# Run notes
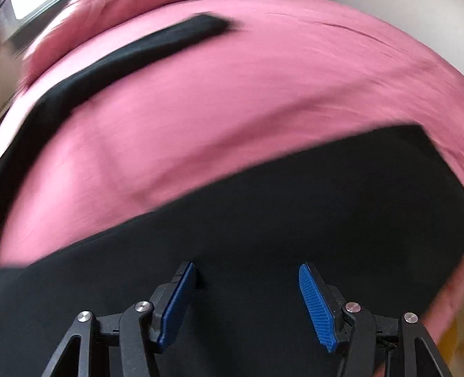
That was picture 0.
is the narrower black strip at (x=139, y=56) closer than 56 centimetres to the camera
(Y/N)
Y
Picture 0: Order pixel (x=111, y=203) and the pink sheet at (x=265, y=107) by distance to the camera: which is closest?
pixel (x=111, y=203)
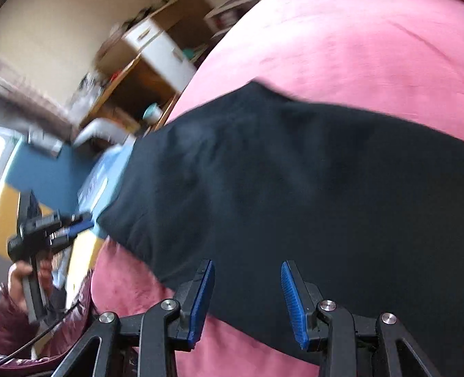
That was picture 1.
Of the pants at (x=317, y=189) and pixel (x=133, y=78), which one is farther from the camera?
pixel (x=133, y=78)
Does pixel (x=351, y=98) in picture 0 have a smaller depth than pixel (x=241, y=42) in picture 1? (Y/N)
Y
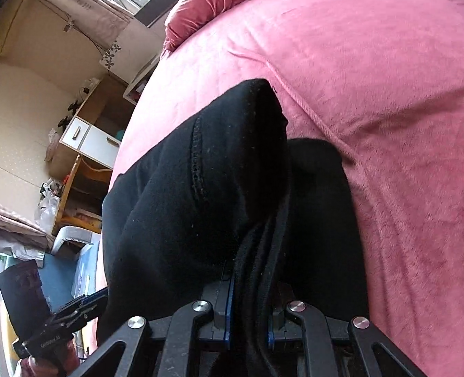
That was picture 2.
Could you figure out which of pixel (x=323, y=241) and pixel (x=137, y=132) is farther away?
pixel (x=137, y=132)
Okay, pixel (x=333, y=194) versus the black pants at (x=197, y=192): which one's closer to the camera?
black pants at (x=197, y=192)
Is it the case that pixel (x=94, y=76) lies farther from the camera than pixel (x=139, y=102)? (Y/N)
Y
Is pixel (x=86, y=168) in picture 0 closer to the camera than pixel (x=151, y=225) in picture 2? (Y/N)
N
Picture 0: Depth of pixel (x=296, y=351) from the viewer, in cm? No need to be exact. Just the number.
9
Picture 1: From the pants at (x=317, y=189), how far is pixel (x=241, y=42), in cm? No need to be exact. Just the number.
43
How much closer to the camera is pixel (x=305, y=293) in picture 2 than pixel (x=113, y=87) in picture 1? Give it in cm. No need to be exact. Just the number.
82
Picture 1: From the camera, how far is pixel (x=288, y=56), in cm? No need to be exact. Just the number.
27
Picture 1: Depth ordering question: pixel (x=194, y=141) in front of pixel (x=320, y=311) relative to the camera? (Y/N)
N
